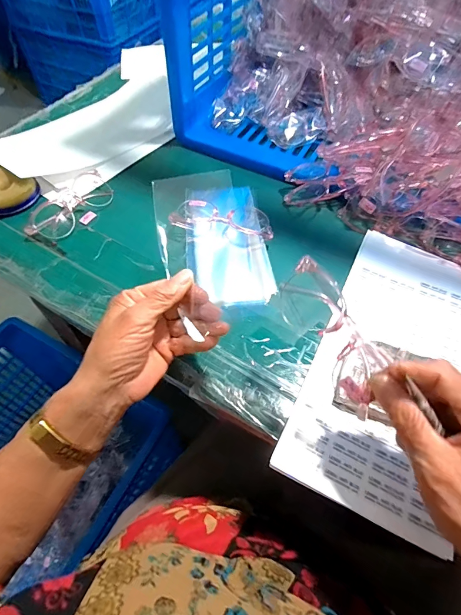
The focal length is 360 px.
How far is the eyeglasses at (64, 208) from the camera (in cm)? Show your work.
Endpoints: (28, 236), (102, 178)
True span ~ 11.9 cm
Span in pixels = sqrt((102 - 28)**2 + (236 - 178)**2) = 94 px
Depth = focal length * true span / span in pixels = 360 * 11.9 / 94 = 45.6 cm
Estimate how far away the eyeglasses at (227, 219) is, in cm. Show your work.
Endpoints: (168, 217), (272, 232)
True span ~ 12.9 cm
Span in pixels = sqrt((272 - 168)**2 + (232 - 217)**2) = 105 px
Depth = focal length * true span / span in pixels = 360 * 12.9 / 105 = 44.2 cm
